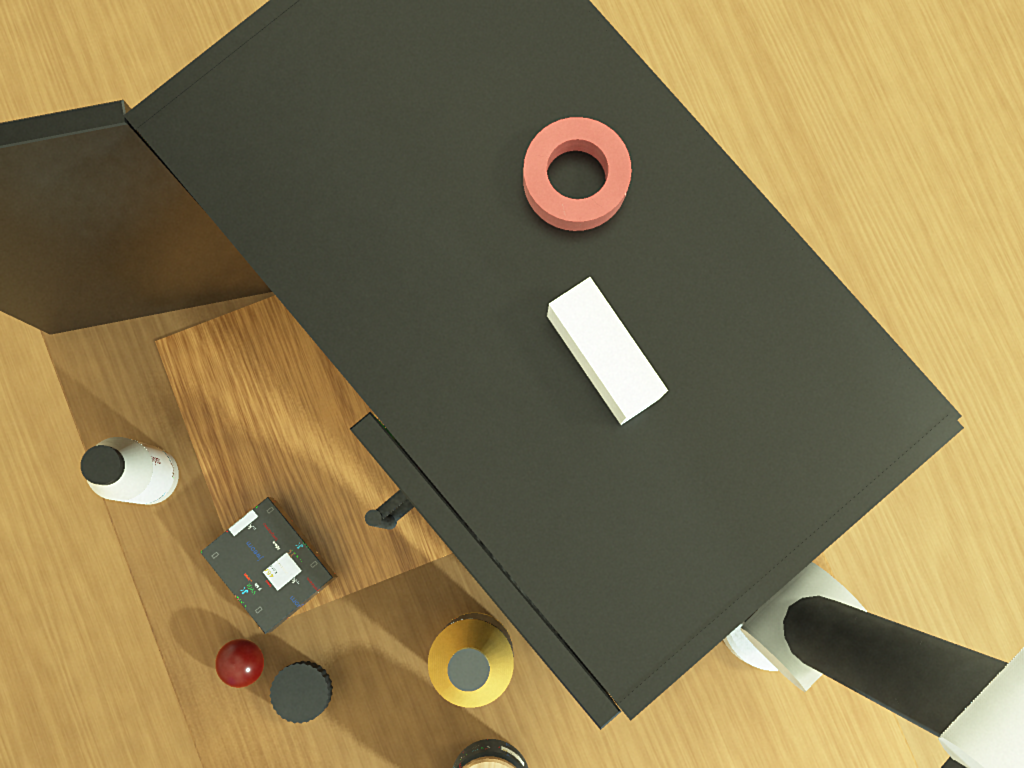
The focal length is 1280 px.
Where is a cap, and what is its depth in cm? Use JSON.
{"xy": [301, 692], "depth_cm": 105.4}
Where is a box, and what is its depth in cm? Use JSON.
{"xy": [268, 564], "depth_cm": 106.2}
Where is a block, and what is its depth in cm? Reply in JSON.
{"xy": [605, 350], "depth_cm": 63.4}
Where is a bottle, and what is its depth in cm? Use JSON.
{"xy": [471, 660], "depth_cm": 91.1}
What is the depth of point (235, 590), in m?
1.059
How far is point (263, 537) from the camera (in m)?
1.065
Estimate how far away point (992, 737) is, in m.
0.572
